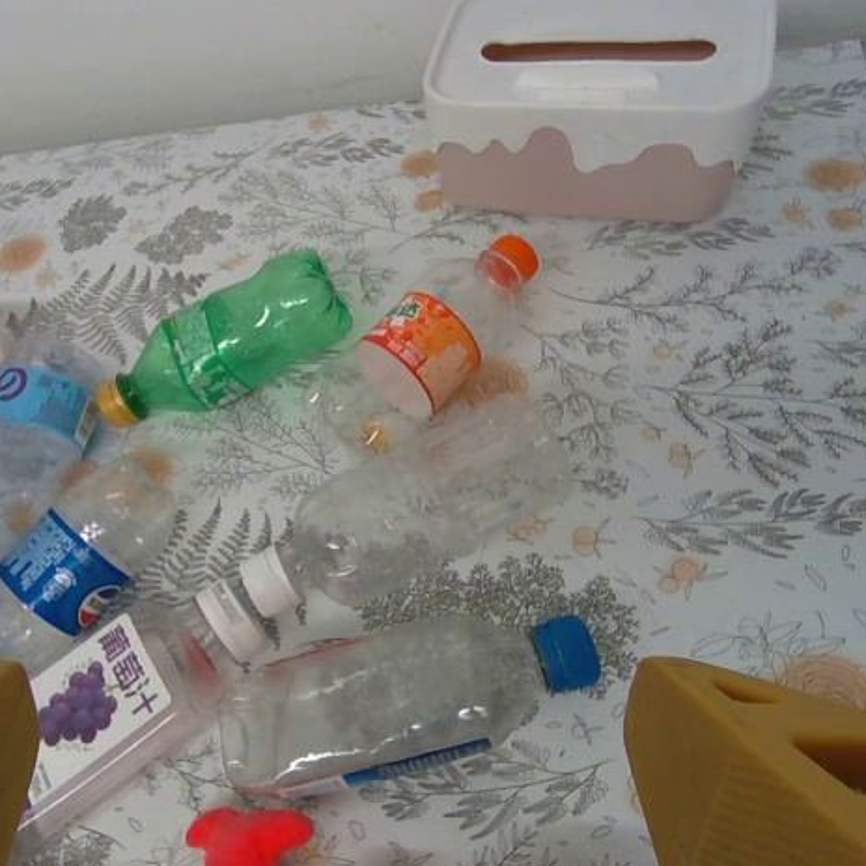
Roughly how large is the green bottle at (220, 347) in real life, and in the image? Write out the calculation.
True span ≈ 15.8 cm
Opposite edges: (102, 413), (333, 286)
Span in the image = sqrt((333 - 102)^2 + (413 - 286)^2) = 264 px
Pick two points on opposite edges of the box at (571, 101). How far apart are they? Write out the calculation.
True span ≈ 18.1 cm
Opposite edges: (426, 101), (764, 101)
Span in the image = 764 - 426 = 338 px
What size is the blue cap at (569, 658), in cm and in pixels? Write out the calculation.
True span ≈ 3.0 cm
Opposite edges: (556, 617), (579, 688)
Span in the image = sqrt((579 - 556)^2 + (688 - 617)^2) = 75 px
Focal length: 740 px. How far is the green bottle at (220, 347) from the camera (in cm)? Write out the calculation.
Depth = focal length * true span / span in the image = 740 * 15.8 / 264 = 44.3 cm
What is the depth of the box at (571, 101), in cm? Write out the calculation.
Depth = focal length * true span / span in the image = 740 * 18.1 / 338 = 39.6 cm
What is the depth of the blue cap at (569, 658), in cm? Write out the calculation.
Depth = focal length * true span / span in the image = 740 * 3.0 / 75 = 29.6 cm
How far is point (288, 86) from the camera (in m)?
0.63
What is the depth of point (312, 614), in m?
0.38
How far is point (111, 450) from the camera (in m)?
0.46
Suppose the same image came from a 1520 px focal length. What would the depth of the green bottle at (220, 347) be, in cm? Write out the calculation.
Depth = focal length * true span / span in the image = 1520 * 15.8 / 264 = 91.0 cm
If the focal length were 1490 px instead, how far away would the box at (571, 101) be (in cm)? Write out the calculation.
Depth = focal length * true span / span in the image = 1490 * 18.1 / 338 = 79.8 cm
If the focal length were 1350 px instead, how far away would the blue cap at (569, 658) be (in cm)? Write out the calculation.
Depth = focal length * true span / span in the image = 1350 * 3.0 / 75 = 54.0 cm
